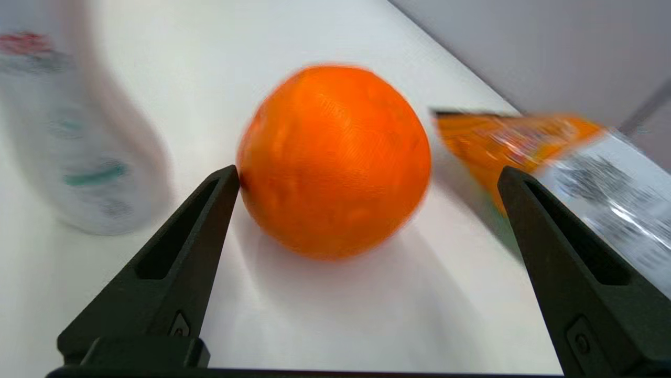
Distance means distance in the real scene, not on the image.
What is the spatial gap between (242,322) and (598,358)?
12.6 cm

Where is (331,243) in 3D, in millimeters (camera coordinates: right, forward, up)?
(9, 128, -16)

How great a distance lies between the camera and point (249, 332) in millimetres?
151

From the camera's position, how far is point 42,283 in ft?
0.468

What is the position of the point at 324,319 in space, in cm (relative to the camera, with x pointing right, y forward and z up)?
(0.9, 16.0, -5.6)

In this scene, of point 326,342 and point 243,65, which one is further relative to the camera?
point 243,65

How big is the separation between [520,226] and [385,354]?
8.3cm

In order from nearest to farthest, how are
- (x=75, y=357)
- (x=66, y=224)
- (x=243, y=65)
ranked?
(x=75, y=357)
(x=66, y=224)
(x=243, y=65)

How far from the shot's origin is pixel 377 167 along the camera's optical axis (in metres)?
0.116

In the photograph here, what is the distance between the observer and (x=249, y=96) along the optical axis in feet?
0.784

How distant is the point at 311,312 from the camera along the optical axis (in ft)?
0.530

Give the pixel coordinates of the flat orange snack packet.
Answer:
(550, 163)

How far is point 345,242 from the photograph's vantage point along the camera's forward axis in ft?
0.419

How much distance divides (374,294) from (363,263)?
18 millimetres

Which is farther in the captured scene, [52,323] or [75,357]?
[52,323]

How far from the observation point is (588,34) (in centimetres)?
25.0

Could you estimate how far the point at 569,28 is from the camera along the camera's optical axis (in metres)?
0.255

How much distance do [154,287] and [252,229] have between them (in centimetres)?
10.7
